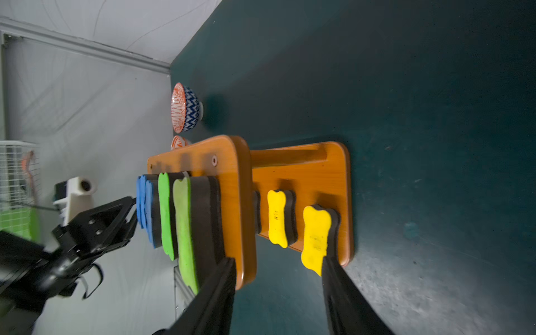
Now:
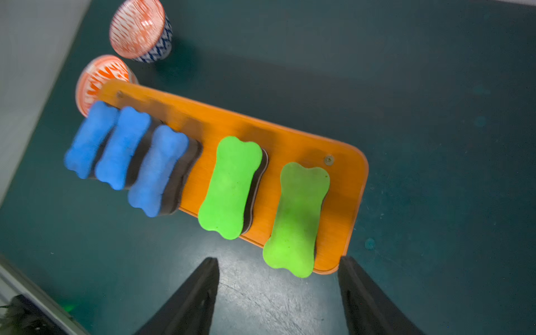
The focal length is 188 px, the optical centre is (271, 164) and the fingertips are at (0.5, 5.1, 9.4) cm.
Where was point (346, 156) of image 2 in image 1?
[222, 149]
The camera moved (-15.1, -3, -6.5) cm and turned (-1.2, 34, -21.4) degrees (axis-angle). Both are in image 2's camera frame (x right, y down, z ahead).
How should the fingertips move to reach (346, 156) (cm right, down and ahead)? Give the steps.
Match in image 1: (222, 149)
Lens distortion: small
Without the rotation = (222, 149) rotated by (1.2, -34, 21.4) degrees = (78, 86)
Disparity in x = 78 - 346 = -268 px
Pixels from centre = 78 - 271 = -193 px
Depth = (focal length * move right - pixels from centre * move ahead) / disparity = (188 * (-15.1) - (-193) * (-6.5)) / (-268) = (-2838.8 - 1254.5) / (-268) = -4093.3 / (-268) = 15.3 cm
Right of the camera = (x - centre x) * depth / focal length = (346 - 271) * 15.3 / 188 = 6.1 cm
Down from the camera = (y - centre y) * depth / focal length = (156 - 164) * 15.3 / 188 = -0.7 cm
From the fingertips = (right, down, depth) - fingertips = (6.1, -0.7, 15.3) - (0.5, 5.1, 9.4) = (5.6, -5.8, 5.9) cm
Between the fingers? no
